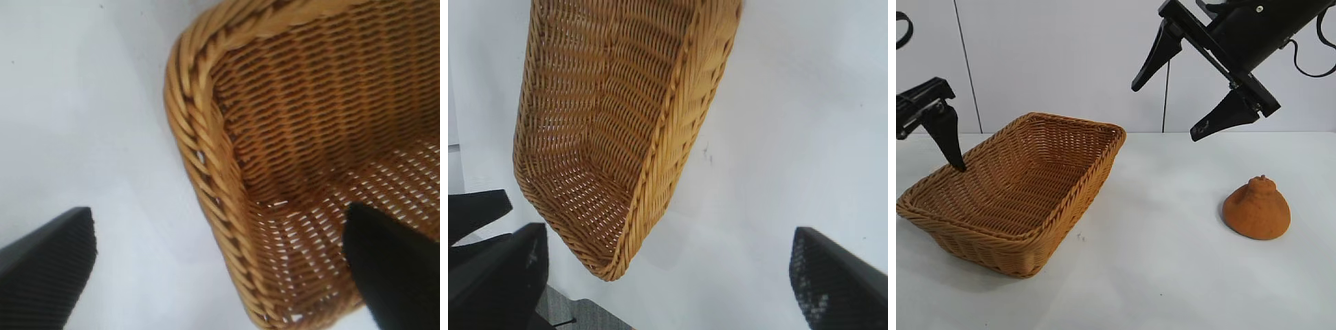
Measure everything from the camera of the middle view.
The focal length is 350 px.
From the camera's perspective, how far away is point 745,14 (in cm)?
27.9

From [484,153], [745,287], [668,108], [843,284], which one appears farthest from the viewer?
[484,153]

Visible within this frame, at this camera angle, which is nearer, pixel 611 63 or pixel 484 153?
pixel 611 63

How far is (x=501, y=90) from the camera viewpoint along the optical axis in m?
0.508

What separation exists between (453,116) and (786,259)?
0.581 meters

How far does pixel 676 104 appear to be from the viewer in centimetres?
21.6

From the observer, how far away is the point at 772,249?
0.943 ft

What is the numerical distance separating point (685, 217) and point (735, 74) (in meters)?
0.139

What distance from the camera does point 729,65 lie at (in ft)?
0.958

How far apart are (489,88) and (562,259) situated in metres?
0.276

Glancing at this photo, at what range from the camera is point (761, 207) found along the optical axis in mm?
289

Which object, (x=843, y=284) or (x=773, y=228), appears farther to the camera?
(x=773, y=228)

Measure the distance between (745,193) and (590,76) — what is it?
0.619ft

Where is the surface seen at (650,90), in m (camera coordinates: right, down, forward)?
(-0.019, -0.064, 0.335)

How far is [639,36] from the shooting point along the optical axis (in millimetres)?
334

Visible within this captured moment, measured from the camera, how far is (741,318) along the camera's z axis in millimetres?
311

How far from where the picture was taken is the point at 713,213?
0.317 m

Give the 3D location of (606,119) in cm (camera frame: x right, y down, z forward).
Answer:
(-6.8, -4.1, 37.6)

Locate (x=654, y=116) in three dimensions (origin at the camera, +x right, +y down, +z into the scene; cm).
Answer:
(-1.6, -3.9, 33.8)

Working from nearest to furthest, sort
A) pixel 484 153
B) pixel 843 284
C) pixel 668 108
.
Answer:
pixel 843 284 → pixel 668 108 → pixel 484 153

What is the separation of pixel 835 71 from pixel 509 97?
424 millimetres

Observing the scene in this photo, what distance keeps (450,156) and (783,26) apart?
58.3 cm

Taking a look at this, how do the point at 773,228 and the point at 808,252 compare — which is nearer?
the point at 808,252
